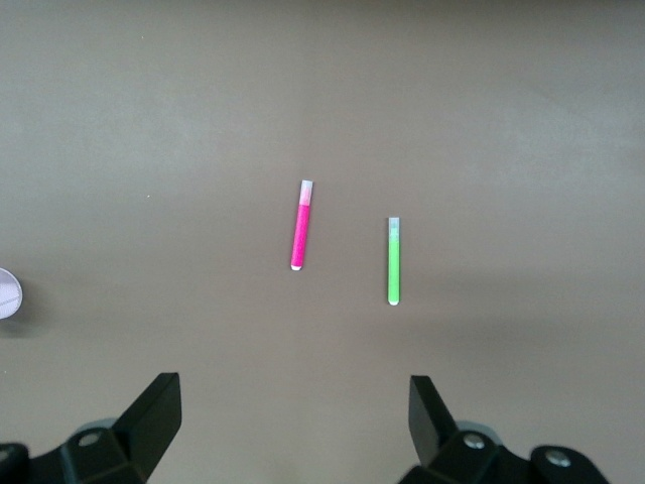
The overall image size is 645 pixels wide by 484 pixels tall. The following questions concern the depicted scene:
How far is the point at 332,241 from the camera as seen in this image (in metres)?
0.58

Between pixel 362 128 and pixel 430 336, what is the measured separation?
331 millimetres

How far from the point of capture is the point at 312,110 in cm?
55.9

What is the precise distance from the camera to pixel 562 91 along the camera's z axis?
0.56m

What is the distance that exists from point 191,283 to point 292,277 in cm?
15.4

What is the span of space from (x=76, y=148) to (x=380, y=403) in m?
0.60

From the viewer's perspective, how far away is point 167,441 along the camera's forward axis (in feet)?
0.45

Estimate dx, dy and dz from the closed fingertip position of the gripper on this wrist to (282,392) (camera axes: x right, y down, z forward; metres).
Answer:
(-0.056, 0.176, 0.451)

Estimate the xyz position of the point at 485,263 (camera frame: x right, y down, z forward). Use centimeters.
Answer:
(24.3, 3.0, 58.9)

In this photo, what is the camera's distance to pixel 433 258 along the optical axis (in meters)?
0.59

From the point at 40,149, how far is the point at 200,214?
249mm

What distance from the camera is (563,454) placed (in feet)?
0.32

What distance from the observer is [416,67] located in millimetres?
552

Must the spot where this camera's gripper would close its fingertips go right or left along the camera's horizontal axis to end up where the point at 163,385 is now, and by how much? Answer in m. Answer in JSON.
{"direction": "left", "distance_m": 0.046}

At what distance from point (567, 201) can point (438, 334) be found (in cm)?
27.7

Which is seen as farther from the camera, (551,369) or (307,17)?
(551,369)

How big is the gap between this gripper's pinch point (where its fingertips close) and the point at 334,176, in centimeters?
43.8

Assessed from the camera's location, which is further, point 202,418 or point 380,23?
point 202,418

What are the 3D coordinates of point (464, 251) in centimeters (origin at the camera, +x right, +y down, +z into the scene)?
(20.9, 1.2, 58.6)

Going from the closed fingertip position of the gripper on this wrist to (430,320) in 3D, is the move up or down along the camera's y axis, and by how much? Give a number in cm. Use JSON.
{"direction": "down", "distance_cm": 5.8}

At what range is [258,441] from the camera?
0.63m

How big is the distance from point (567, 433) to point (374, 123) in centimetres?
58.0

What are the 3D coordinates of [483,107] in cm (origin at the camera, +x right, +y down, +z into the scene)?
(22.8, -19.6, 55.9)

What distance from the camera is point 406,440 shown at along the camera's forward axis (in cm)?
62.6

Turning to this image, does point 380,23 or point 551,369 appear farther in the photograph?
point 551,369
